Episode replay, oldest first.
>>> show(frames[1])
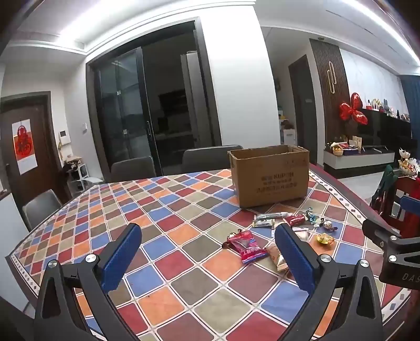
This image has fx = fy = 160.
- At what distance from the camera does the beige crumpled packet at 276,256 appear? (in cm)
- 25.7 centimeters
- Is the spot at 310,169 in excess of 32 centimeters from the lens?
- yes
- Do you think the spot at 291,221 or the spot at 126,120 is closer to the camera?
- the spot at 291,221
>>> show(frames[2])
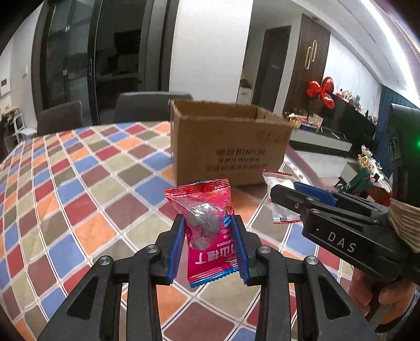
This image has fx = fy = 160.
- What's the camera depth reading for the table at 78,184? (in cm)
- 29.3 centimeters
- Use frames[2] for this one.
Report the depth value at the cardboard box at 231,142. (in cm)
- 27.0 centimeters
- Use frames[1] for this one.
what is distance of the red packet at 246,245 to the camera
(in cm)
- 30.8 centimeters
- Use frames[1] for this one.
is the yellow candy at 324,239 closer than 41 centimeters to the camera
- yes
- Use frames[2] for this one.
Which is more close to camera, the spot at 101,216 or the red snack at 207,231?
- the red snack at 207,231
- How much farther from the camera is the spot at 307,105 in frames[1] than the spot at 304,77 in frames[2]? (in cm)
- 66.3 centimeters
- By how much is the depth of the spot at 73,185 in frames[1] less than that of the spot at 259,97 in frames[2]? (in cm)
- 139.2 centimeters
